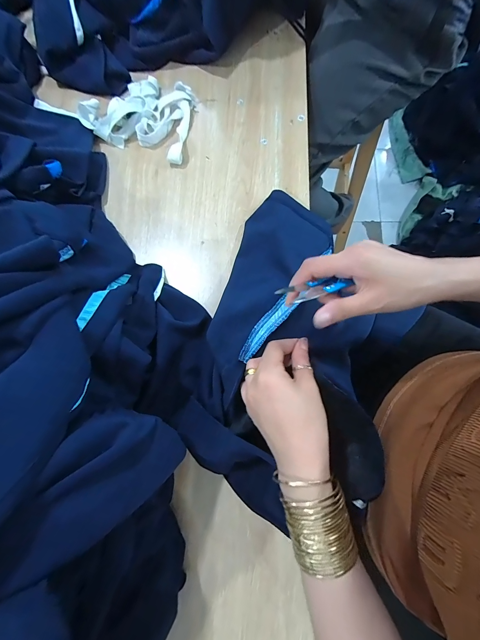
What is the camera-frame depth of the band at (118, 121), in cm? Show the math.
Edge pixels: (34, 100), (183, 146)
Actual size parallel to the image plane ≈ 25.9 cm
Size in pixels = √((183 − 34)² + (146 − 100)²) = 156 px
Focal length ≈ 280 px
Distance = focal length × actual size / size in pixels = 280 × 25.9 / 156 = 46.5 cm
